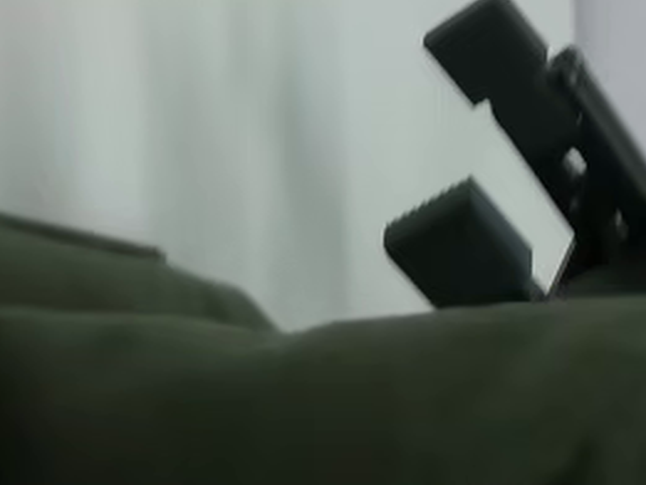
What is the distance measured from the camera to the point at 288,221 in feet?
1.28

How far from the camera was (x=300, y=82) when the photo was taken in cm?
41.0

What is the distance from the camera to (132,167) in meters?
0.31

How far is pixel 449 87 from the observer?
547 millimetres

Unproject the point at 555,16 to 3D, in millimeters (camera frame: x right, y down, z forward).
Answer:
(107, -104, 715)

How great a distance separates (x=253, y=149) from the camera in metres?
0.38

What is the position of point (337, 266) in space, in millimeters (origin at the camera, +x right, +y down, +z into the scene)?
(4, 7, 423)

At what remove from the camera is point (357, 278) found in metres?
0.44

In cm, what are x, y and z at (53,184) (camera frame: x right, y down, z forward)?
(-5.0, -1.1, 27.9)

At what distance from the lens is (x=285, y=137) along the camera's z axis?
39.6cm

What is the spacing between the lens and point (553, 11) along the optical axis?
714mm

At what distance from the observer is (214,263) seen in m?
0.34
